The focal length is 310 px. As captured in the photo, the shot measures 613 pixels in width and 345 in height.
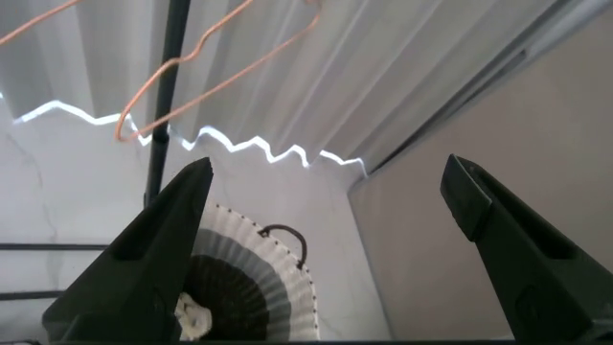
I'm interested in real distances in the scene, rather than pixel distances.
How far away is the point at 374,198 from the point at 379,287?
16.46 inches

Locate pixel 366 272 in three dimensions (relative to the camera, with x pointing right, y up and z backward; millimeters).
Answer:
(293, -470, -1455)

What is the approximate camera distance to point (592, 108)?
2.894ft

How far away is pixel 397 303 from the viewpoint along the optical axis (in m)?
1.34

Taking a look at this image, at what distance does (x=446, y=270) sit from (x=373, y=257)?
0.38 metres

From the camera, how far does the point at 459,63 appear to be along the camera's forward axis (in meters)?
1.18

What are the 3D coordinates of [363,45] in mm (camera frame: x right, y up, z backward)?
(202, 436, -1050)

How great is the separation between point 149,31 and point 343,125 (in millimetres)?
831

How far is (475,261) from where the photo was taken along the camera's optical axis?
109.3 cm

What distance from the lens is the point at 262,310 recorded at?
999 mm

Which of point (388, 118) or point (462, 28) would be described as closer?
point (462, 28)

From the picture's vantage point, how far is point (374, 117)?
1.41 metres

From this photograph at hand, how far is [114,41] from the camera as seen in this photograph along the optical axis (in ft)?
3.15

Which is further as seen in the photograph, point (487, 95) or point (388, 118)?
point (388, 118)

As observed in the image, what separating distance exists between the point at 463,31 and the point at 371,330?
1.23 metres

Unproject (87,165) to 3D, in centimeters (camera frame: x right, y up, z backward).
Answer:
(-80.0, 2.9, -112.6)

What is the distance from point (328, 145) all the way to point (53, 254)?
3.828ft

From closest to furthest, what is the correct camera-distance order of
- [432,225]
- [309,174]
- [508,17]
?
[508,17] < [432,225] < [309,174]

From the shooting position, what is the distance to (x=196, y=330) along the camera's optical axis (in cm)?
55.6

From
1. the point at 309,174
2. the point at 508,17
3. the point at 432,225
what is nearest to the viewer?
the point at 508,17

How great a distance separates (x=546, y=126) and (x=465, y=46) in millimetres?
389

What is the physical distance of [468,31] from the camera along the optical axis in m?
1.05

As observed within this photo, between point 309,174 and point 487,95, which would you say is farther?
point 309,174
